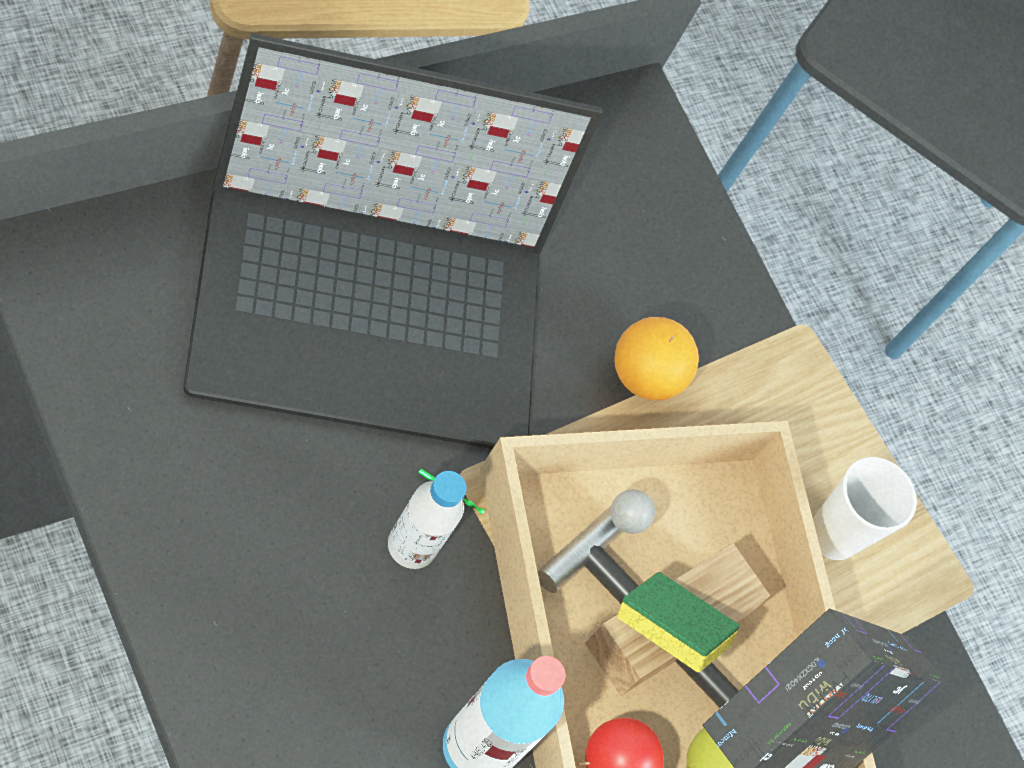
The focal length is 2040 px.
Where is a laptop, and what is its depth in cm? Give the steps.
Location: (380, 244)
Edges: (349, 423), (424, 70)
Apparent size = sqrt((424 - 349)^2 + (423 - 70)^2) = 361 px
True size ≈ 34.3 cm
Distance = focal length * true size / apparent size = 2040 * 34.3 / 361 = 193.8 cm
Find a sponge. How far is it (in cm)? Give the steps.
Location: (678, 621)
Edges: (633, 591), (723, 651)
Apparent size = sqrt((723 - 633)^2 + (651 - 591)^2) = 108 px
True size ≈ 9.9 cm
Distance = focal length * true size / apparent size = 2040 * 9.9 / 108 = 187.0 cm
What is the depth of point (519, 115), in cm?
194.9
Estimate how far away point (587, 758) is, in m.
1.849
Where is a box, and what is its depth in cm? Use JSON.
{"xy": [826, 698], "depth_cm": 169.0}
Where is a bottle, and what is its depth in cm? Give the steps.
Location: (428, 521)
Edges: (407, 505), (450, 532)
Apparent size = sqrt((450 - 407)^2 + (532 - 505)^2) = 51 px
True size ≈ 4.6 cm
Distance = focal length * true size / apparent size = 2040 * 4.6 / 51 = 184.0 cm
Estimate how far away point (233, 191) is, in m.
2.029
